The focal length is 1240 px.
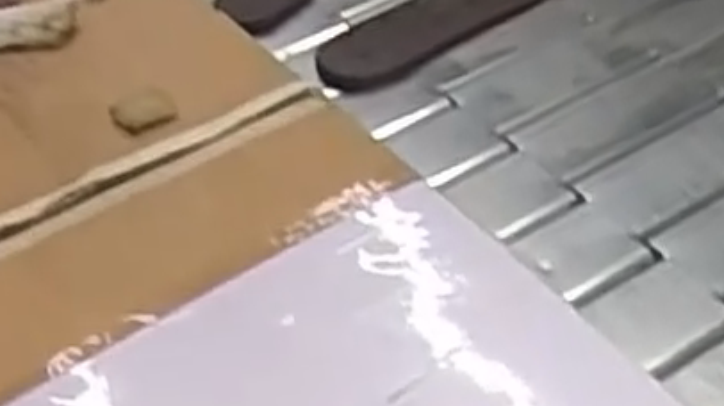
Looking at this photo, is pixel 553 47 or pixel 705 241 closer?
pixel 705 241

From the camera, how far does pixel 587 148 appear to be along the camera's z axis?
2.371ft

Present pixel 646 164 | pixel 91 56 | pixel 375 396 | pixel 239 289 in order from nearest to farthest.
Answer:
pixel 375 396 < pixel 239 289 < pixel 646 164 < pixel 91 56

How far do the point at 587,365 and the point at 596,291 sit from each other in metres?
0.094

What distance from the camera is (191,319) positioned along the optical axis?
1.969 feet

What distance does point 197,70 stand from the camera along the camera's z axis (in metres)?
0.764

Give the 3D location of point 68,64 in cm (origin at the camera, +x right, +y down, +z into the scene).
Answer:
(-17.8, -8.5, 77.8)

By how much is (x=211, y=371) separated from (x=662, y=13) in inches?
16.17

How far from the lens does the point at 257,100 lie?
730 millimetres

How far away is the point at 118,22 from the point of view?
85.1 centimetres

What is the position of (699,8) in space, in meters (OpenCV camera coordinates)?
(0.228, -0.132, 0.815)

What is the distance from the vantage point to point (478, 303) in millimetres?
577

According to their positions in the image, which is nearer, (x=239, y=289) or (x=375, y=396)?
(x=375, y=396)

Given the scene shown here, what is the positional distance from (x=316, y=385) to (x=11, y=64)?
1.190 feet

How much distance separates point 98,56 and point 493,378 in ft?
1.261

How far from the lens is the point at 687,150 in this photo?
70.8 cm

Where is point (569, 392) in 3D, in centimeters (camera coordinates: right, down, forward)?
(9.0, 8.2, 53.2)

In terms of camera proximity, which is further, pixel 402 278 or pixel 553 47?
pixel 553 47

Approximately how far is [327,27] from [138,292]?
0.304 meters

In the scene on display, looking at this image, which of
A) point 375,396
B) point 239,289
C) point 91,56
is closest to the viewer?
point 375,396

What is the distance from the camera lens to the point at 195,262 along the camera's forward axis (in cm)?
64.2

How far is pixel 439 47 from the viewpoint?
2.731 feet

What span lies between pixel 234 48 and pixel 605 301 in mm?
305
